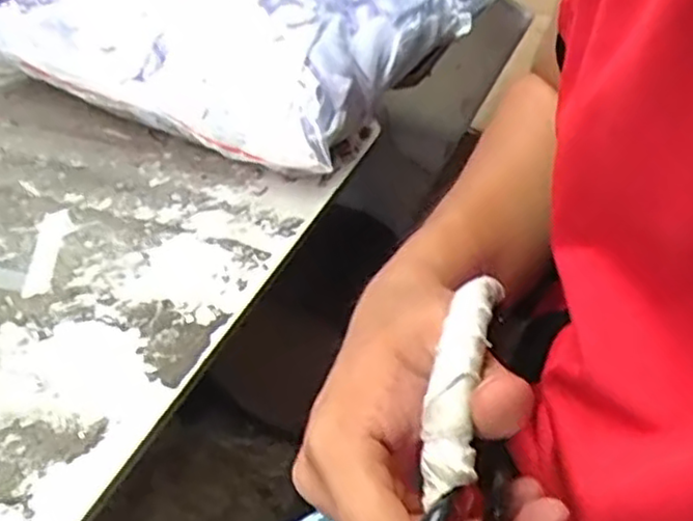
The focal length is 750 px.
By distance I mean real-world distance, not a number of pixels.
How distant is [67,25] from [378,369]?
376 millimetres

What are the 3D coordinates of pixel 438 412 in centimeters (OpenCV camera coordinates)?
(2.5, 4.2, 20.7)

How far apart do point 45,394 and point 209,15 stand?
0.278m

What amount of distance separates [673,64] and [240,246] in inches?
10.32

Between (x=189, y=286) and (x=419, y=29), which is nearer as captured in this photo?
(x=189, y=286)

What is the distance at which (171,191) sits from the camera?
467 mm

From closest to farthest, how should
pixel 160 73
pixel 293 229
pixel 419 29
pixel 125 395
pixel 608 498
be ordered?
pixel 608 498 → pixel 125 395 → pixel 293 229 → pixel 160 73 → pixel 419 29

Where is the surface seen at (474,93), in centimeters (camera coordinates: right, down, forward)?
(18.0, -23.3, 103.7)

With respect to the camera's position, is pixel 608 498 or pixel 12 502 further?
pixel 12 502

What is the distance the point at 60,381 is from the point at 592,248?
0.244m

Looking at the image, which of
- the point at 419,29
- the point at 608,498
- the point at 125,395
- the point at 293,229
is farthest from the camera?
the point at 419,29

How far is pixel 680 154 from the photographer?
0.820 feet

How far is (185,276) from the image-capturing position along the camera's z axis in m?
0.406

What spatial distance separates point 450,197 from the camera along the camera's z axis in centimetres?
37.6

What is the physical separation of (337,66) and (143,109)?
127 millimetres

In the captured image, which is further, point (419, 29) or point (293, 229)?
point (419, 29)

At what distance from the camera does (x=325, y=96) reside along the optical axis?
0.465 meters

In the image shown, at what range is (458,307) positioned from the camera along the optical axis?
0.237 m

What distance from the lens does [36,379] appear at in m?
0.352

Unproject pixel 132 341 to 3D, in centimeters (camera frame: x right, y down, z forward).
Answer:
(-10.5, 4.0, 37.3)

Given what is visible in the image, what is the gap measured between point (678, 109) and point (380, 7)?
14.18 inches

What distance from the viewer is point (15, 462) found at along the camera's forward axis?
31.9 cm

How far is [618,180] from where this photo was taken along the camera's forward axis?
0.277 m
